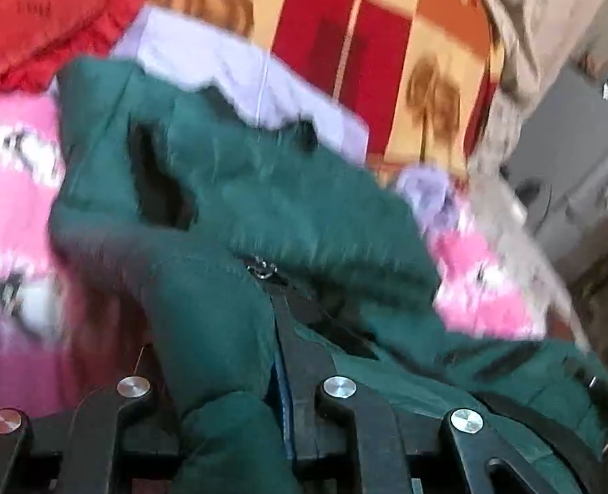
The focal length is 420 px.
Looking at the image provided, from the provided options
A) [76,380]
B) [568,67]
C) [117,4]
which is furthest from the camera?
[568,67]

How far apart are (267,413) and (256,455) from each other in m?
0.011

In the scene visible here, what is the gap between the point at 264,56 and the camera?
21.70 inches

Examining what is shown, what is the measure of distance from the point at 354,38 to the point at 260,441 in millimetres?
703

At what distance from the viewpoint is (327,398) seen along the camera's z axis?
0.267ft

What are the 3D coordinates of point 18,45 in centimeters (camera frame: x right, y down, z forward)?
(-27.0, -19.4, 30.1)

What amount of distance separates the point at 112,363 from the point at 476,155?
0.965 metres

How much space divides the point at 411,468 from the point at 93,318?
22.3 cm

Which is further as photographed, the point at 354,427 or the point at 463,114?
the point at 463,114

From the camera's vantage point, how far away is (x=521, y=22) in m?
0.864

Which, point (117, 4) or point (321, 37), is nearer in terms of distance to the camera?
point (117, 4)

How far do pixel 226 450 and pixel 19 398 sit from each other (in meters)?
0.174

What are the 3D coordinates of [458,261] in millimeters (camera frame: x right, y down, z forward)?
(281, 29, 726)

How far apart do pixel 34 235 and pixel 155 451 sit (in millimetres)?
230

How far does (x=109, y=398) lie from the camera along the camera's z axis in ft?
0.246

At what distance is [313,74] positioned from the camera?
63.1 centimetres

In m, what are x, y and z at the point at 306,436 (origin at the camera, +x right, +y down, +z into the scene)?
(0.002, 0.036, 0.075)

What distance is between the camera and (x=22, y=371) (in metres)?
0.183

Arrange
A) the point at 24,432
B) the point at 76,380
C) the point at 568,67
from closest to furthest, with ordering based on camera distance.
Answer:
1. the point at 24,432
2. the point at 76,380
3. the point at 568,67

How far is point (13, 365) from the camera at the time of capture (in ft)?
0.592

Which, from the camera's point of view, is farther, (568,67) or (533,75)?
(568,67)

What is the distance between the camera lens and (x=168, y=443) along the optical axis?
0.238ft

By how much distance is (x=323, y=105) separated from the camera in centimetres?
62.5
